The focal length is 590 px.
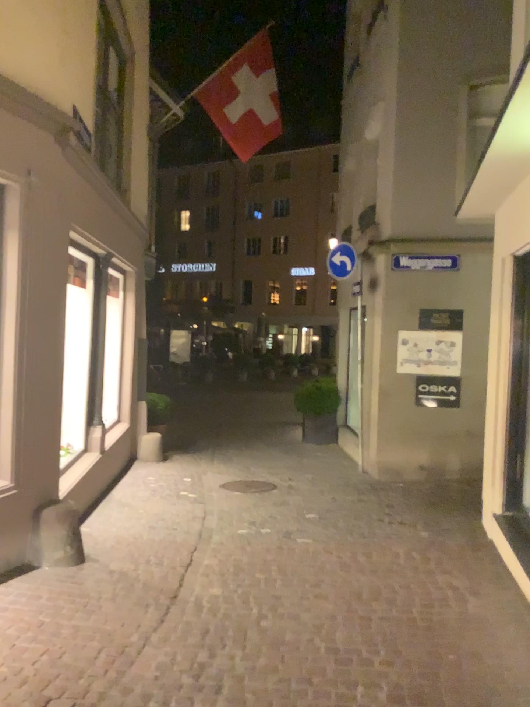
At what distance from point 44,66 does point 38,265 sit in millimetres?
1425

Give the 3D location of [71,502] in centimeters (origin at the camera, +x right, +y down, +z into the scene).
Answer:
(-155, 127, 475)

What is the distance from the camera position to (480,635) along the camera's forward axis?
11.0ft

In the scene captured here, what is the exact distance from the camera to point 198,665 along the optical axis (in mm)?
2988

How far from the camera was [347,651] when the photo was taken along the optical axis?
3139 millimetres

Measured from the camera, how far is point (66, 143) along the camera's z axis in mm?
4629

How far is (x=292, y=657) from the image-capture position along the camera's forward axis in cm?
307

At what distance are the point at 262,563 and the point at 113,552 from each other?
1165mm

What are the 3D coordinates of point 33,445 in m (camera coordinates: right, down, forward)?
(-1.67, 0.71, 4.25)

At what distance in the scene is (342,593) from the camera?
3902 mm

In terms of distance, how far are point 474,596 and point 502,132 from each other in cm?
293

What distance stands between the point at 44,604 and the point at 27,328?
1.82m

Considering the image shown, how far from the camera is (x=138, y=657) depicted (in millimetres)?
3057

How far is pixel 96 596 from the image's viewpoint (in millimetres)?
3752

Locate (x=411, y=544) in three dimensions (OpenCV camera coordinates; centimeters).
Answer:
(125, 167, 496)

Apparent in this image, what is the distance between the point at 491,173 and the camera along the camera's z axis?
4.20m
